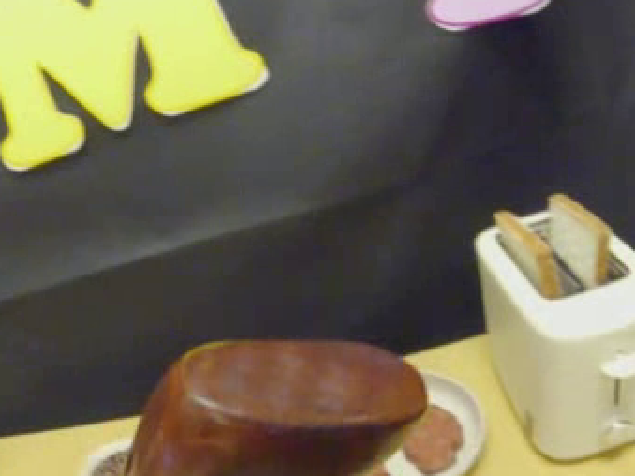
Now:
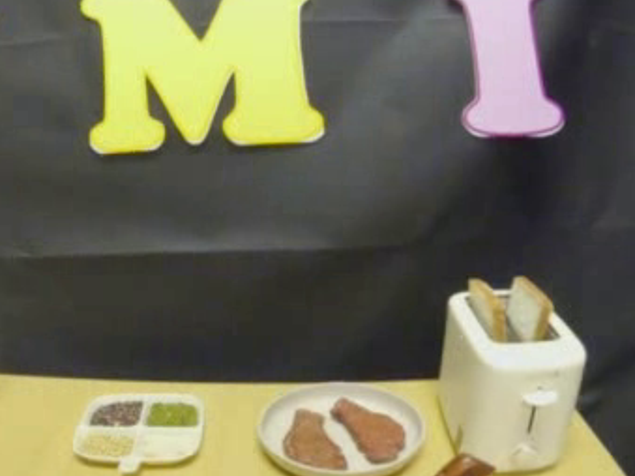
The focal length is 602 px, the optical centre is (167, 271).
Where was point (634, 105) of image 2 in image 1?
out of view
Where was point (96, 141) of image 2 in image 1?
[10, 158]
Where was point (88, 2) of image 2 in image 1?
out of view
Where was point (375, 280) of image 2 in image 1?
[386, 228]
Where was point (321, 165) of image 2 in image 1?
[278, 112]
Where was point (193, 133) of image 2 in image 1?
[116, 117]
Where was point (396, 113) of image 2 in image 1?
[347, 27]
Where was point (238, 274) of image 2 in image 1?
[222, 266]
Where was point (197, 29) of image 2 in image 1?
out of view
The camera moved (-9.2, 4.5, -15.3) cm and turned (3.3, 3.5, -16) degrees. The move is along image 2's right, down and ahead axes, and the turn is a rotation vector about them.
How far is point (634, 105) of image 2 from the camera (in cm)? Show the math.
In image 1: out of view, so can't triangulate
Estimated depth ≈ 73.4 cm
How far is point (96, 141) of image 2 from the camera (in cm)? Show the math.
In image 1: (10, 158)
Lens distortion: too large to triangulate
Estimated depth ≈ 92.5 cm
